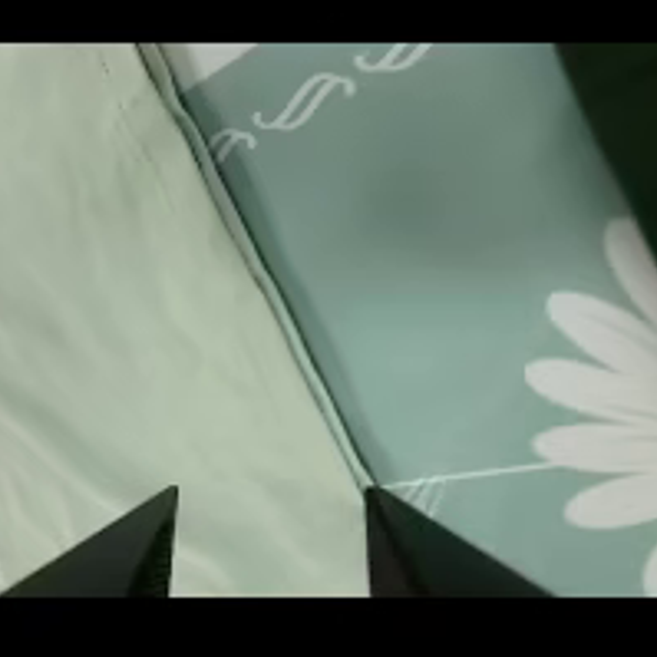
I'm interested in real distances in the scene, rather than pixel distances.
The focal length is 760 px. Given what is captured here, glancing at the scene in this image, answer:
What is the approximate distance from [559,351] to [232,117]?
0.387 ft

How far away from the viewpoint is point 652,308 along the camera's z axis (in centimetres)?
19.5

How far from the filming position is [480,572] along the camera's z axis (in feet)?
0.46

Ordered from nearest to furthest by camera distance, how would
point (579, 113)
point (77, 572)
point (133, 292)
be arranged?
point (77, 572) < point (579, 113) < point (133, 292)

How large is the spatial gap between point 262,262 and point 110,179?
0.07 metres

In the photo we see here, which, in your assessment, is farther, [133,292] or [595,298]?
[133,292]

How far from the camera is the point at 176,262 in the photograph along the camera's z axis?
10.36 inches

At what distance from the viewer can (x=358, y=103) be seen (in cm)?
21.2

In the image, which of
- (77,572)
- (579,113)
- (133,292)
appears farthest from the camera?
(133,292)

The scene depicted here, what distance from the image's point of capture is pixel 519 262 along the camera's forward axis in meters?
0.21

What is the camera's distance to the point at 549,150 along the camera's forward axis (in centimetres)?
19.3

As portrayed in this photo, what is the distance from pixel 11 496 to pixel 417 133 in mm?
285

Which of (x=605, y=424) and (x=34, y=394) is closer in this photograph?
(x=605, y=424)

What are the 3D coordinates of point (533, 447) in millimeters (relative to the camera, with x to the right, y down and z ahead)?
(59, 34, 223)

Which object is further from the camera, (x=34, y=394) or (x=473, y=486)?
(x=34, y=394)

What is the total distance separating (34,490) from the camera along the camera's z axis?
36.1 cm

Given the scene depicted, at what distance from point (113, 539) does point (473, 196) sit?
12.6cm

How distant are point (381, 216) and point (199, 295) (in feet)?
0.25

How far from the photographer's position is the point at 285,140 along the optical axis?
22.7cm

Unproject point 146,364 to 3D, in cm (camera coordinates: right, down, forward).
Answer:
(-7.1, 1.4, 29.0)

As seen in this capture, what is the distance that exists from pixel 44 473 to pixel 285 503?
139 millimetres

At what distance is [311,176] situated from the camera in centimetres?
22.7

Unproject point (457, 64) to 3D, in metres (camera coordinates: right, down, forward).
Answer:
(0.032, -0.066, 0.197)
